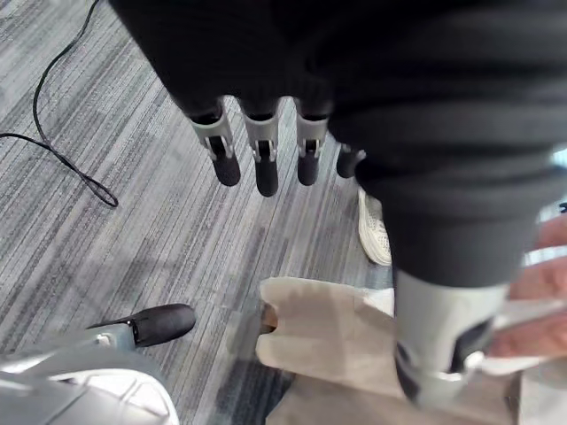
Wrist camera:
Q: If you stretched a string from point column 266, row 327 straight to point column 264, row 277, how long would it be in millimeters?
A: 111 millimeters
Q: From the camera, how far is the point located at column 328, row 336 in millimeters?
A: 348 millimeters
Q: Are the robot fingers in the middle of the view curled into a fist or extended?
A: Mostly extended
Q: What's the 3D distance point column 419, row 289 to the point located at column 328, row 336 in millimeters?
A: 310 millimeters
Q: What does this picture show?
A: It shows a close-up of a robotic hand's dark and silver fingers above a grey carpet, with a beige object below and a person's hand partly visible at the right.
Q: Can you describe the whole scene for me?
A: A robotic hand with dark and silver fingers reaches into the view from above, over a grey, streaky carpeted floor. A black cable lies on the floor at the left, and part of another silver and white mechanical piece with a dark tip shows at the lower left. At the lower right there is something beige, with a light-coloured shoe just above it and part of a person's hand at the right edge.
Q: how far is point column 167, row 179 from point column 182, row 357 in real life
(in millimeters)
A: 372 millimeters
